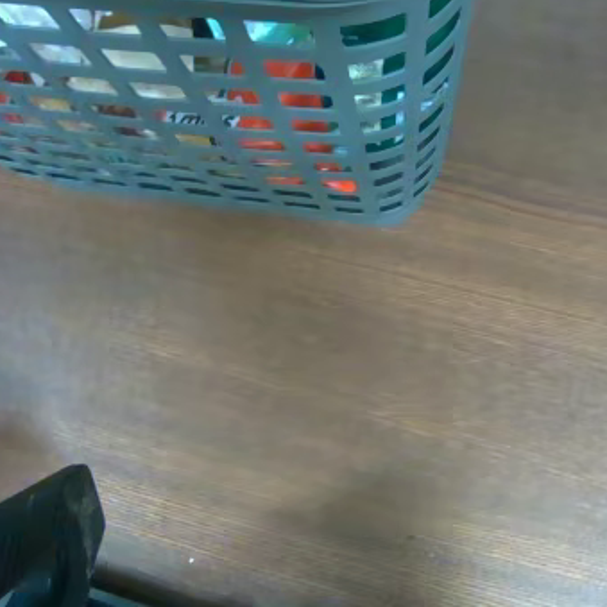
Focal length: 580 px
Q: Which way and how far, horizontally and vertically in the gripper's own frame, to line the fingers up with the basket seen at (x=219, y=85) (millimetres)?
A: Shift 78 millimetres to the left and 44 millimetres up.
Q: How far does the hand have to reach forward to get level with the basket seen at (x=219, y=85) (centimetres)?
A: 20.0 centimetres from the fingertips.
